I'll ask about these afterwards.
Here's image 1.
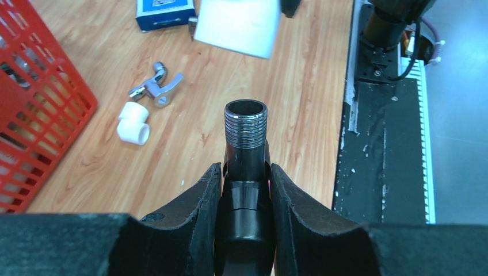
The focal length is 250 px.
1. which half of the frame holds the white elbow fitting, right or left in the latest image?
Left.
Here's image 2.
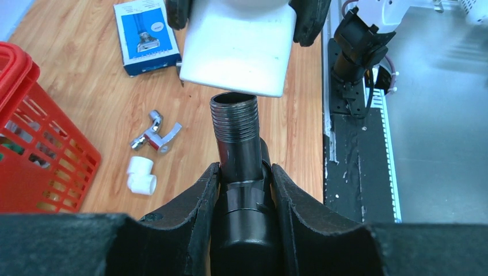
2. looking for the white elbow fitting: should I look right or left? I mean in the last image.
Left.
